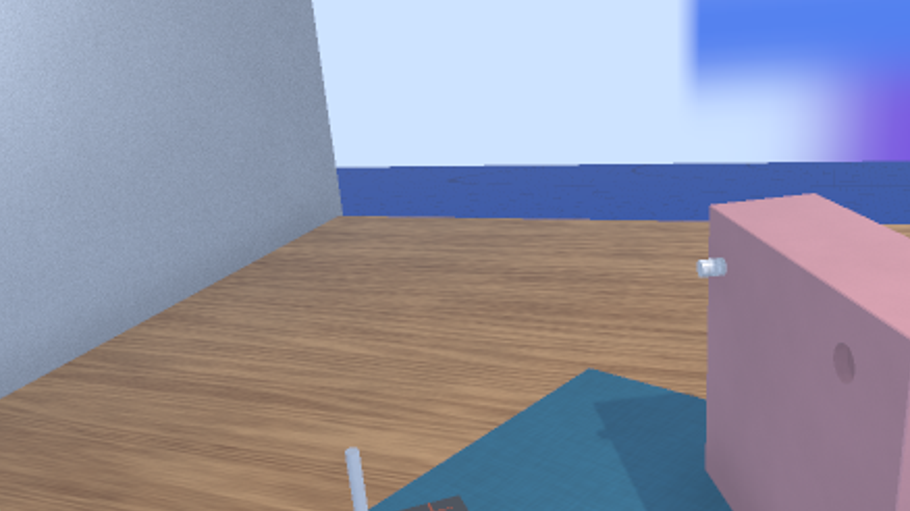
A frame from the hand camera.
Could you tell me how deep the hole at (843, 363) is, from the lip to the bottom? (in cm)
0.4
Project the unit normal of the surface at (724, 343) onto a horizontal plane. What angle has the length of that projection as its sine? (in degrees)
90
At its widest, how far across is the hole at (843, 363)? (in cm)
1.3
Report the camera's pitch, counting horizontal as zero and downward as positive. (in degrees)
17
